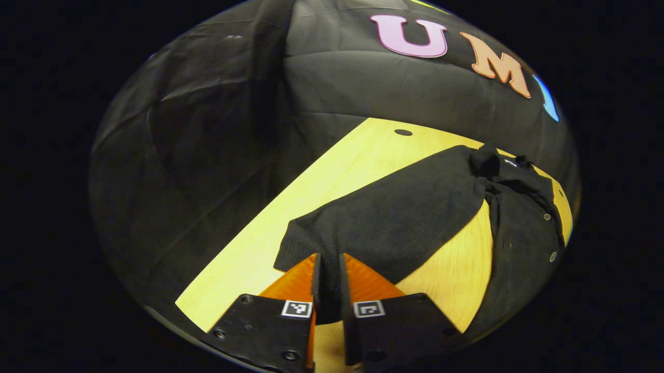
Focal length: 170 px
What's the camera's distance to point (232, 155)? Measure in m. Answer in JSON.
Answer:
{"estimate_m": 0.426}
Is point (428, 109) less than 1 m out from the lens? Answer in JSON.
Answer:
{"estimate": true}
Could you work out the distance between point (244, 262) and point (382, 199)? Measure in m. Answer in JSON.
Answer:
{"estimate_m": 0.180}
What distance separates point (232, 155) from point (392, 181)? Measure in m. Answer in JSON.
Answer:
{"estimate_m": 0.451}
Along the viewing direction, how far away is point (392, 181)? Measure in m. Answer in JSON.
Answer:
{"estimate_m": 0.224}
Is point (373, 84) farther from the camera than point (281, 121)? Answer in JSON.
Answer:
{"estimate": false}
